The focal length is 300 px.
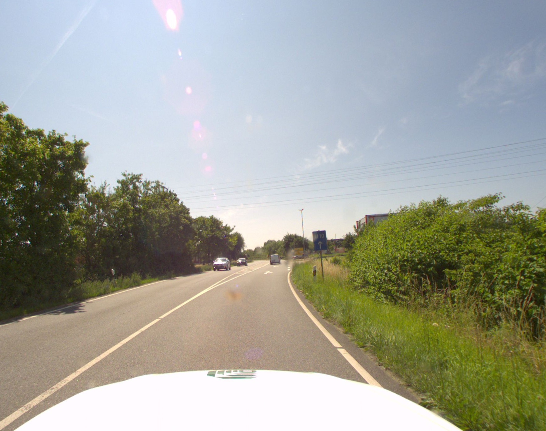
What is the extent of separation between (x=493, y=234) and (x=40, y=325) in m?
11.2

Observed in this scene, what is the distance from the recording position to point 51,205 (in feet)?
37.6

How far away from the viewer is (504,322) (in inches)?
221

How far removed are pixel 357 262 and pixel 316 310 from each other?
19.0ft

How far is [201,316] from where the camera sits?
7326mm

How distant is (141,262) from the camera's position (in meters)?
21.6

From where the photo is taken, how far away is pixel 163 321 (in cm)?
667

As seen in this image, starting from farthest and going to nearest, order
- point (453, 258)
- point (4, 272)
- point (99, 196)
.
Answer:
1. point (99, 196)
2. point (4, 272)
3. point (453, 258)

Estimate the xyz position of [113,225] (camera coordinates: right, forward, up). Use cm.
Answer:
(-1090, 1924, -59)

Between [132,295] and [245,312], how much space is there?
20.0ft

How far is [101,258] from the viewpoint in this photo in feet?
54.4

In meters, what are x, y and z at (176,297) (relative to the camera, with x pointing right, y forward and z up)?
(-3.63, 10.62, -3.01)

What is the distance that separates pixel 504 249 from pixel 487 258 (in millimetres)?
588

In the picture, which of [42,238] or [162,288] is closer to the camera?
[42,238]

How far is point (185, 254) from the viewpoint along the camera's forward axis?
34871 millimetres

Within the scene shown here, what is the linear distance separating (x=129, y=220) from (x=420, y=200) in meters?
17.8

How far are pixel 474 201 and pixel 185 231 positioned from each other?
26.1m

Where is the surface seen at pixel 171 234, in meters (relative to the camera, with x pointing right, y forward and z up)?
(-10.61, 30.03, -1.83)

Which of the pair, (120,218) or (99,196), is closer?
(99,196)

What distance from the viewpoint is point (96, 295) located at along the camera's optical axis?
10924 mm

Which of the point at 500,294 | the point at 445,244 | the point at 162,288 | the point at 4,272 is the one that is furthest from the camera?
the point at 162,288

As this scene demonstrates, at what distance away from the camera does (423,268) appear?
8.49m

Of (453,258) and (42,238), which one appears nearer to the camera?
(453,258)
